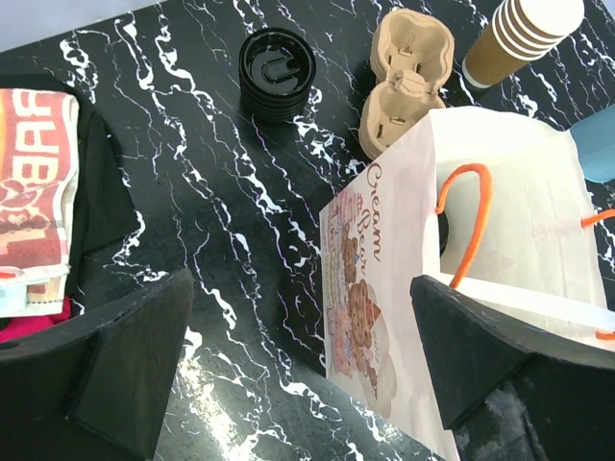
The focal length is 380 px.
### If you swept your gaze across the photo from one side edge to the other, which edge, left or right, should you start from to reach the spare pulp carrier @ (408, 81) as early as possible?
Right.

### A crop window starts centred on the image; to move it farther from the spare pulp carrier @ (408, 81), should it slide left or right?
Left.

